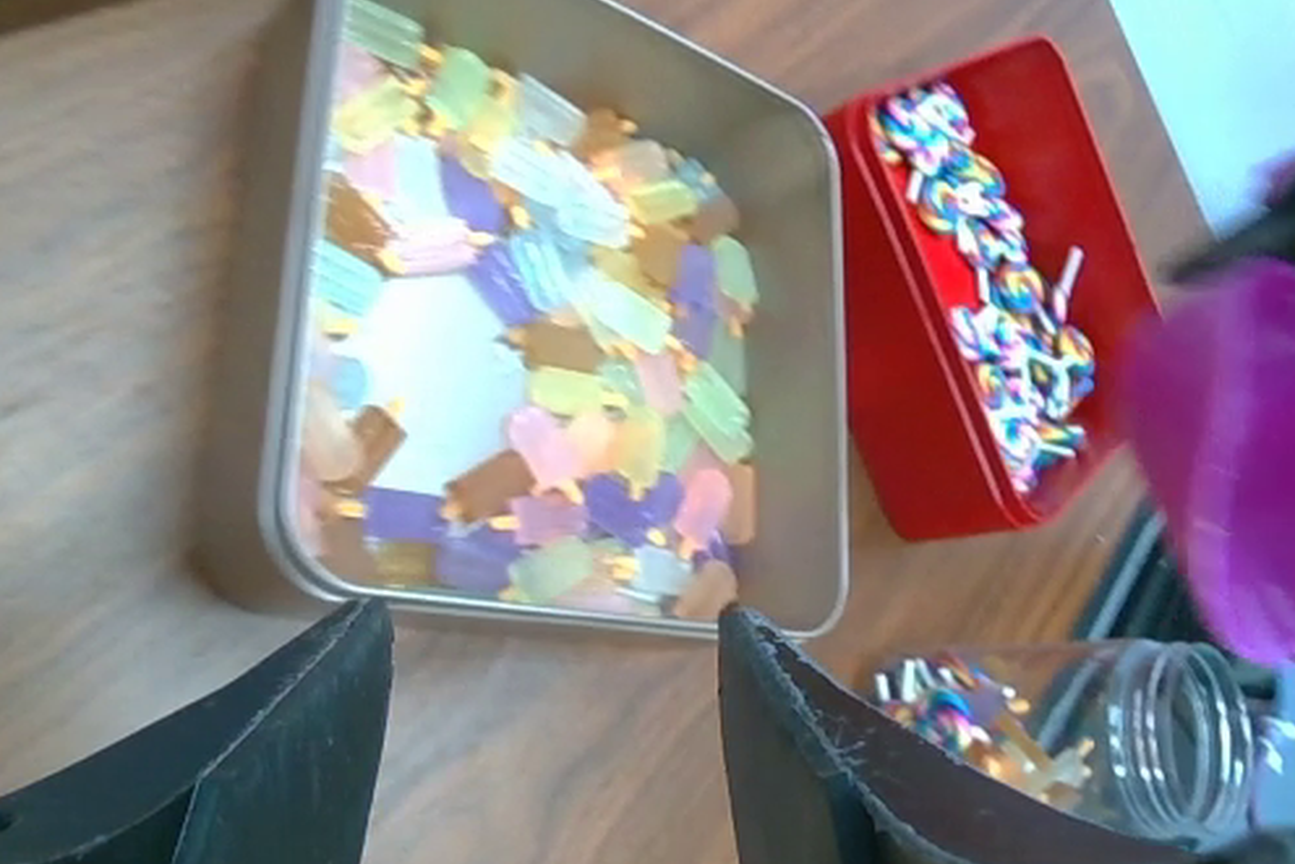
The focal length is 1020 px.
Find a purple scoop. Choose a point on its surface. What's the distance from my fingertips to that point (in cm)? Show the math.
Where the fingertips would meet: pixel (553, 625), depth ≈ 14.8 cm
Purple scoop: pixel (1228, 382), depth ≈ 21.9 cm
Ahead = object depth − fingertip depth = 21.9 − 14.8 = 7.1 cm
Right of the fingertips ≈ 14.2 cm
Down from the fingertips ≈ -4.1 cm
Distance = √(ahead² + right² + down²) = √(7.1² + 14.2² + (-4.1)²) = 16.4 cm
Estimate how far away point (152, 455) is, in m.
0.254
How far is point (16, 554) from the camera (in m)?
0.232
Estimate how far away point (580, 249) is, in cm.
33.9
